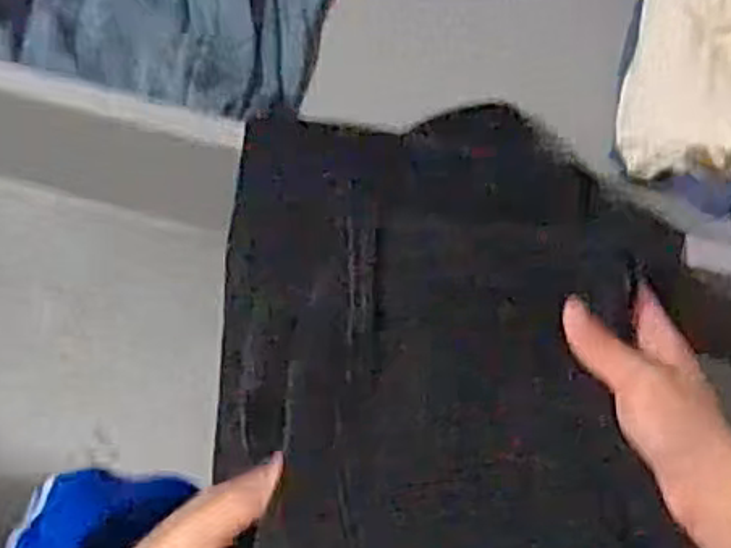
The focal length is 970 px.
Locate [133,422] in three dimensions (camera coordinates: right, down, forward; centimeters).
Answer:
(-26.0, 17.2, 113.3)

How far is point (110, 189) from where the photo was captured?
1097 millimetres

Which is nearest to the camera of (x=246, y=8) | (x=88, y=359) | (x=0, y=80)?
(x=0, y=80)

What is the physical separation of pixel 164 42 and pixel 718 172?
0.435 m

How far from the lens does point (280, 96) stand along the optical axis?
2.631ft

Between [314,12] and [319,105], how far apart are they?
8.7 centimetres

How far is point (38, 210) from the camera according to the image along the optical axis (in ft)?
3.568

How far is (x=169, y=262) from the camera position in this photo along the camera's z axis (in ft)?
3.684

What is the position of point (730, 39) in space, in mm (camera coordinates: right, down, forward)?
(278, -178, 727)

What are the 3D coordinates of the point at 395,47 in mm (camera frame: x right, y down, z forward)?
(28, -186, 831)

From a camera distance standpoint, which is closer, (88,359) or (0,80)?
(0,80)

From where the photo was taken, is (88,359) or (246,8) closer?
(246,8)

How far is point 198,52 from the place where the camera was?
0.785 meters

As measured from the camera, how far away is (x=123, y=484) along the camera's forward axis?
2.403 feet

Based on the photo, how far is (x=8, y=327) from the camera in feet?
3.615

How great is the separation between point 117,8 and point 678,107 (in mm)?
436

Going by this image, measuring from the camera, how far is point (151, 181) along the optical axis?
3.618 feet

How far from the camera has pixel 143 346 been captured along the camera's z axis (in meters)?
1.131

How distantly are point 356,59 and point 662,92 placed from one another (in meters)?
0.252

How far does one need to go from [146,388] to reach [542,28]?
60.5cm

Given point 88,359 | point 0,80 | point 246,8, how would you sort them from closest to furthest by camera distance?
1. point 0,80
2. point 246,8
3. point 88,359

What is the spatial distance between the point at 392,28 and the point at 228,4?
0.133 metres
